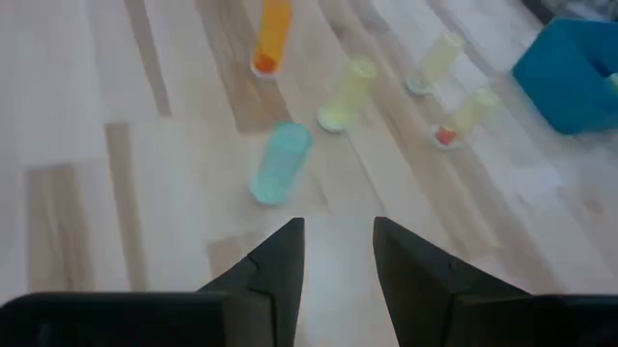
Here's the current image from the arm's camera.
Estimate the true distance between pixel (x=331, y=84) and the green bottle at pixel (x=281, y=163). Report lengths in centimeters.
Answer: 14.7 centimeters
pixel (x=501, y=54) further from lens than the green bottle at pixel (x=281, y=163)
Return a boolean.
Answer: True
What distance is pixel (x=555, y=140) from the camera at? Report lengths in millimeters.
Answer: 357 millimeters
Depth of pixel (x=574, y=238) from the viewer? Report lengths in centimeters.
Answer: 28.9 centimeters
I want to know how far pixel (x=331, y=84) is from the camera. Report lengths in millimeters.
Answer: 295 millimeters
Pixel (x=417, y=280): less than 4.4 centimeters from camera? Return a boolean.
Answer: False
